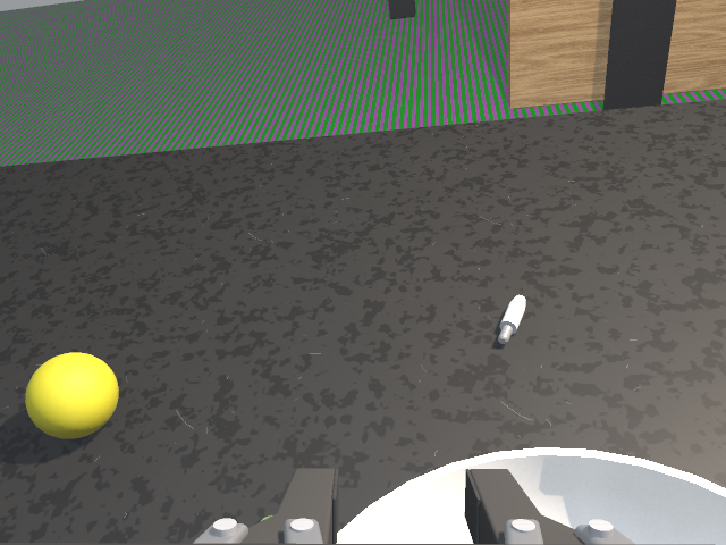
Quick sanity check: the plug at x=512, y=318 more than 9 inches out from the camera?
yes

Measure the point at x=556, y=164 to the ball at x=72, y=395, straight line.
Looks like 14.3 inches.

how far away is the ball at x=72, y=395 from the camera in this shot
Maybe 11.9 inches.

What distance separates the point at x=272, y=474 from the camera?
11.5 inches from the camera.

From this vantage point, how far off is the point at x=13, y=137?
Around 98.2 inches.

Compute the depth of the point at x=580, y=132 in camera coordinates.
Approximately 20.3 inches.

